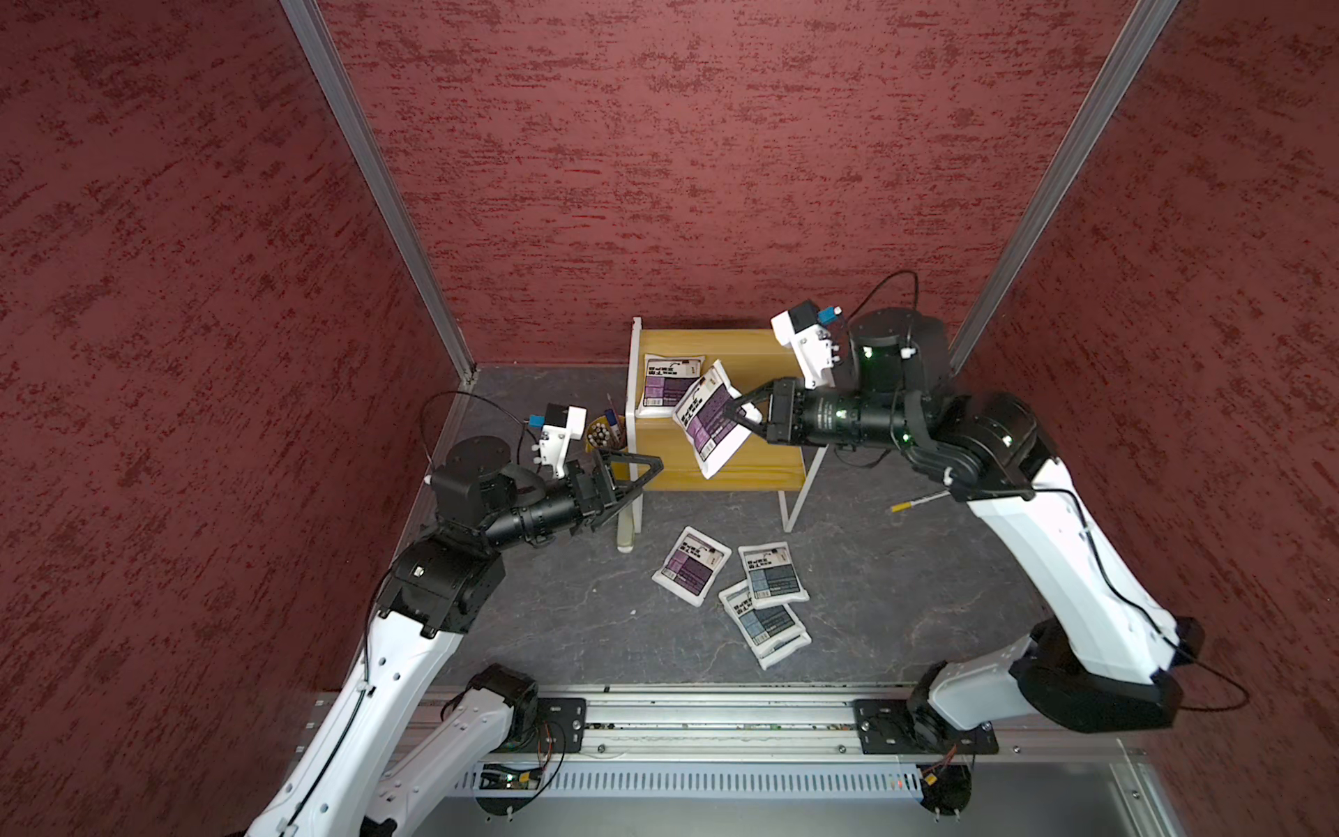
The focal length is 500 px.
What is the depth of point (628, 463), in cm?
54.3
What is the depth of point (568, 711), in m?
0.762
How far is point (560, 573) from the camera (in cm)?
91.2
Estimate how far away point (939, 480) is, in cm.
40.0
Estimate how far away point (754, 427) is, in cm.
53.3
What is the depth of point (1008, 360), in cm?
106.3
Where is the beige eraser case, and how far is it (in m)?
(625, 520), 0.928 m
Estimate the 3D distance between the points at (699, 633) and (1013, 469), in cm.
61.3
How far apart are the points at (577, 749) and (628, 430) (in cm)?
46.9
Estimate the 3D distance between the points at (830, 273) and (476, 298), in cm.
77.2
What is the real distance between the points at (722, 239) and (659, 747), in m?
0.881
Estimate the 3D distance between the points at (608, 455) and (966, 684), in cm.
49.2
